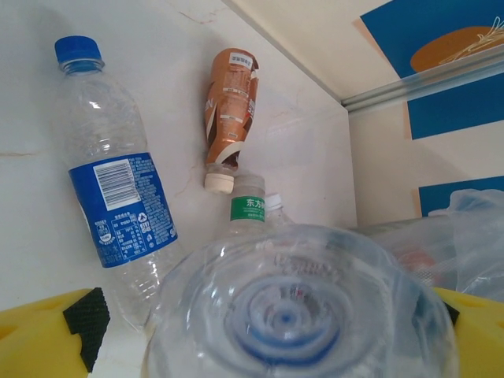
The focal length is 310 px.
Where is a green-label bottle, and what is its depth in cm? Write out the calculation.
Pixel: (248, 206)
Edges: (231, 205), (264, 205)
Apparent size = 264 - 231 = 33 px
Real size ≈ 3.8 cm
Depth = focal length · real size / apparent size = 310 · 3.8 / 33 = 35.7 cm
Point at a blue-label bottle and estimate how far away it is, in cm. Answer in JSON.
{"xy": [119, 198], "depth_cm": 22.2}
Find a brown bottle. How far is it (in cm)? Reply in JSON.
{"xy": [232, 110], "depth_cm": 34.1}
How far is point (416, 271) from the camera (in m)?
0.447
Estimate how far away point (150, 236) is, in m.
0.233
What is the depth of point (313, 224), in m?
0.537
